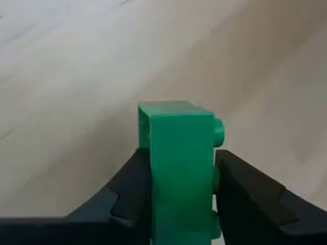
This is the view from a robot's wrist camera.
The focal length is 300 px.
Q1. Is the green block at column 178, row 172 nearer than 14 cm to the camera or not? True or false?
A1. True

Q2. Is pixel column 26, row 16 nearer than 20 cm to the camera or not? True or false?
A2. True

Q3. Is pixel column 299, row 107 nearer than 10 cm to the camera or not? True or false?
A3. False

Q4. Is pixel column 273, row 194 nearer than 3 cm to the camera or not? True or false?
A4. False

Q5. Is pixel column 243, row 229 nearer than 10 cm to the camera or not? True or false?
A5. True

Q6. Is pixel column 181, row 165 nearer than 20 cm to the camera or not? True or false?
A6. True

